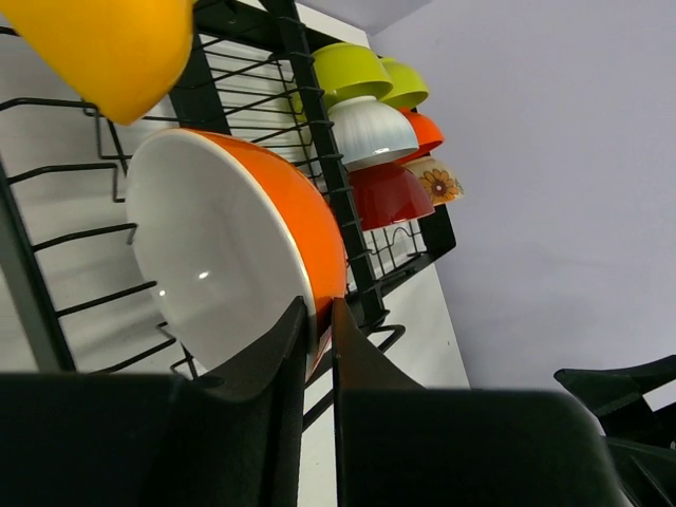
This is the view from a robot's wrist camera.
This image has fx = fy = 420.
**Tell me the sideways offset of the dish rack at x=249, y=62 relative to the end effector.**
8.5 cm left

**how far do I still have to push forward to be even with the white bowl at x=374, y=134**
approx. 26.3 cm

**How far left or right should I steer the arm to line up with the yellow bowl at x=409, y=92?**
9.0 cm right

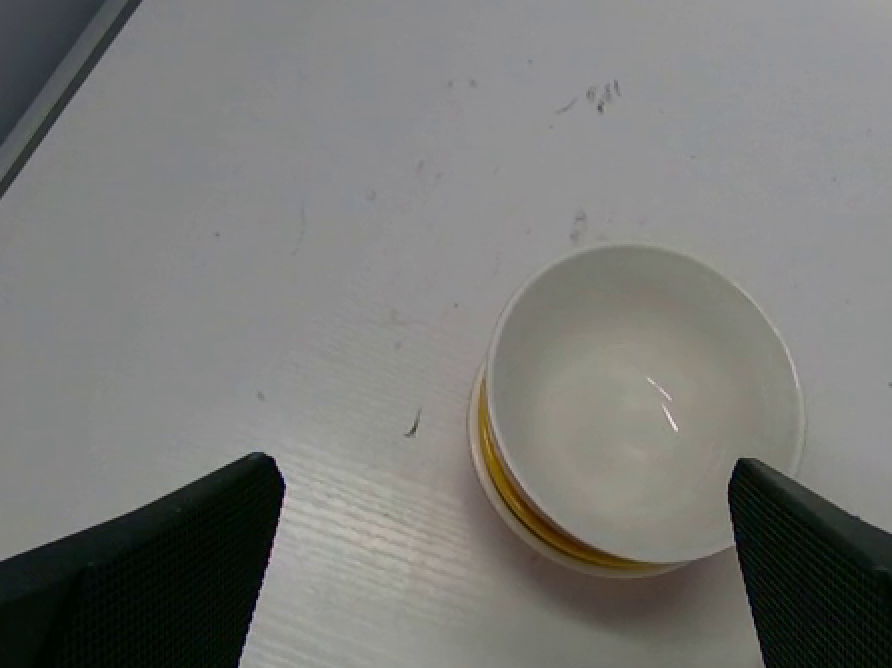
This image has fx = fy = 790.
**Tell me the sideways offset of the white bowl at x=641, y=375 relative to the end effector.**
4.8 cm right

**how far do I still have to push forward to be even with the white bowl at x=641, y=375**
approx. 12.3 cm

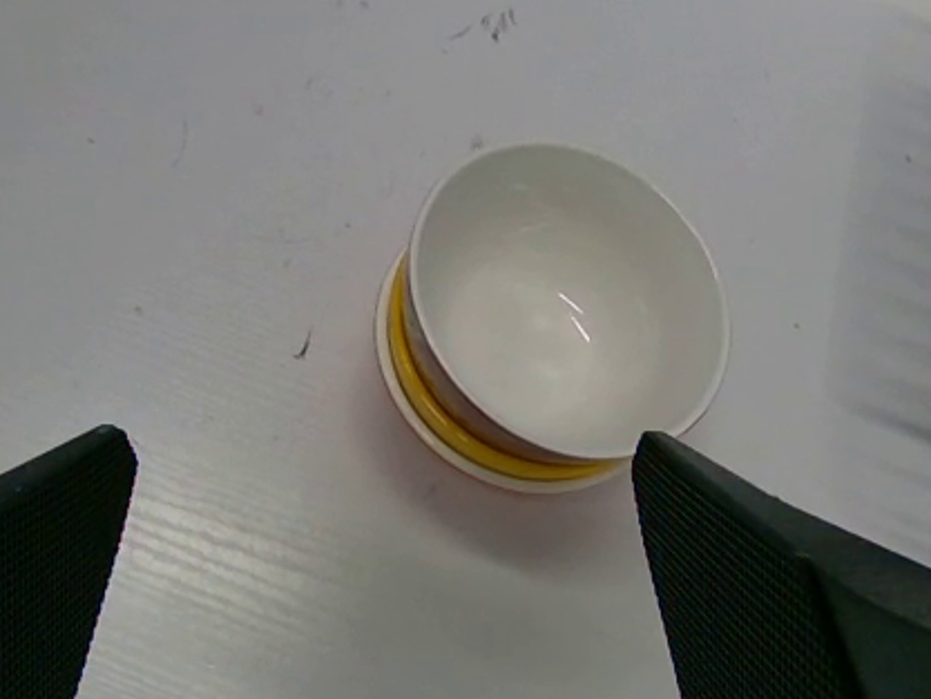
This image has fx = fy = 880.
**Tell me the sideways offset of the white bowl at x=568, y=324 relative to the end effector.**
6.4 cm right

**how far do I still have to push forward to be even with the white bowl at x=568, y=324**
approx. 14.0 cm

